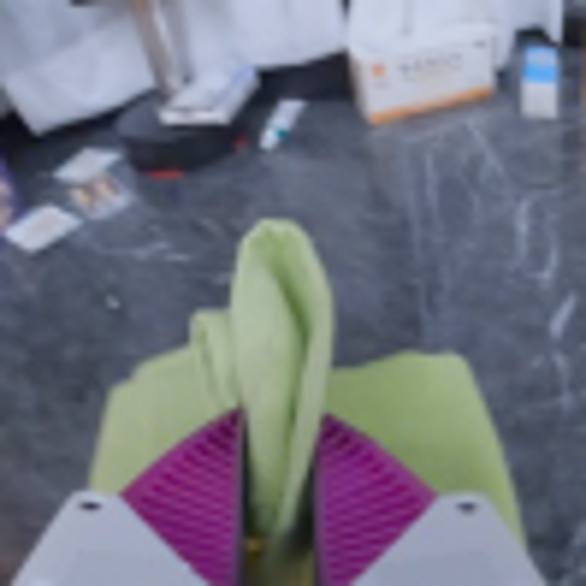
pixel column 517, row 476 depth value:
26.0cm
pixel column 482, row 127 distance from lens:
51.6cm
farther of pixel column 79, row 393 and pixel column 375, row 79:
pixel column 375, row 79
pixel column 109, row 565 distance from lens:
8.2cm
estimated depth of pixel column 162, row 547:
9.0cm
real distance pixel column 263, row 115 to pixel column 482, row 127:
26.8cm
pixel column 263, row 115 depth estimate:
61.7cm
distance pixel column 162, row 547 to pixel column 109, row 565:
1.1cm
